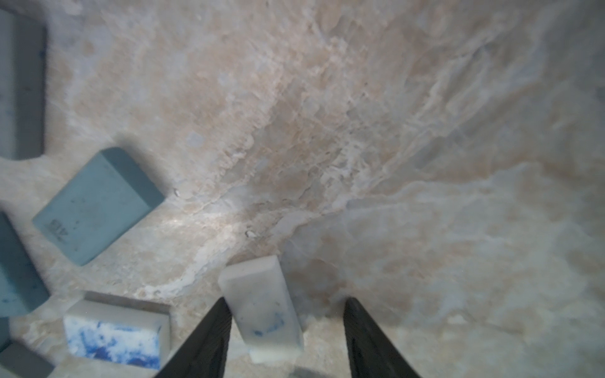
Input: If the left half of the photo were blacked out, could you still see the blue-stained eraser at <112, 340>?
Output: no
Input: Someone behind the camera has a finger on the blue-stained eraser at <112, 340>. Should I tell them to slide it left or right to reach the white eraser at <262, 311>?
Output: right
